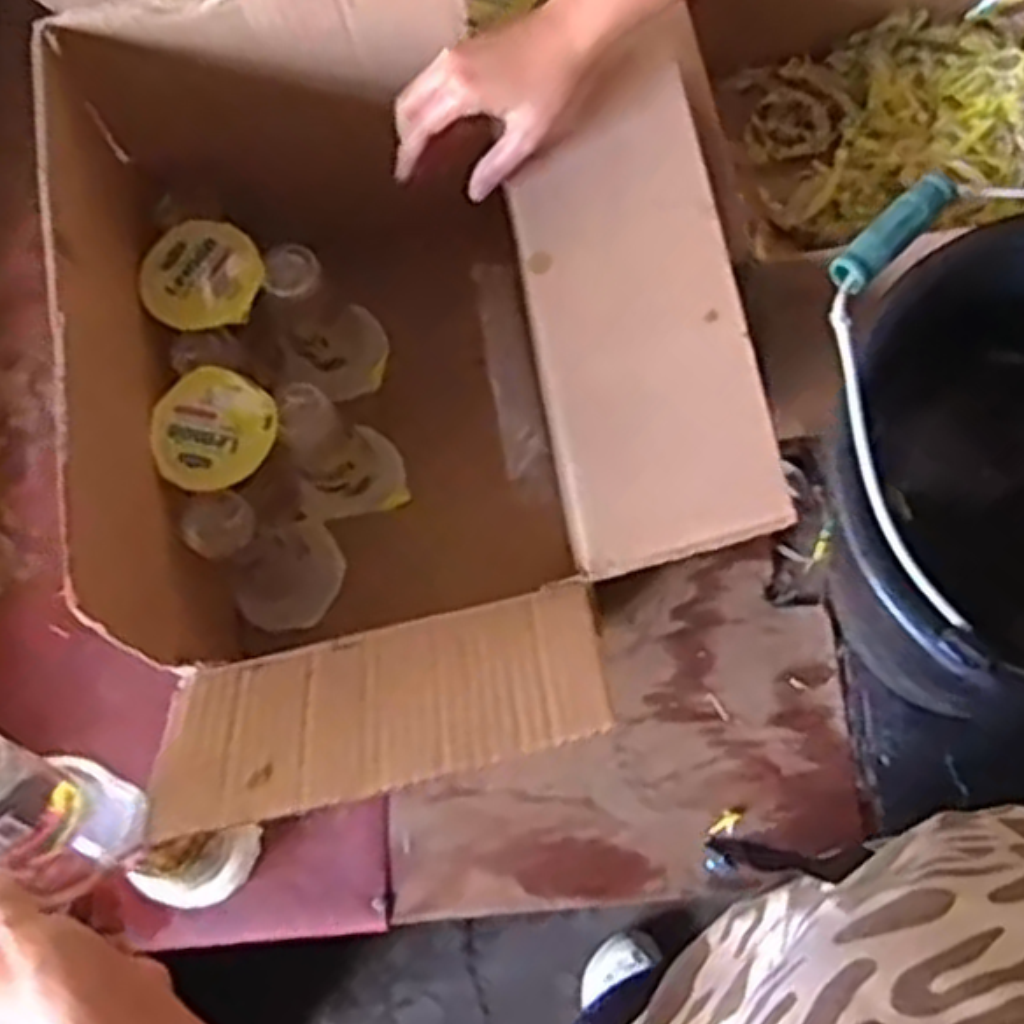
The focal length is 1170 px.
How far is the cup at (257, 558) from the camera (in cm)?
74.4
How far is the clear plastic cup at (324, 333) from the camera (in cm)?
78.8
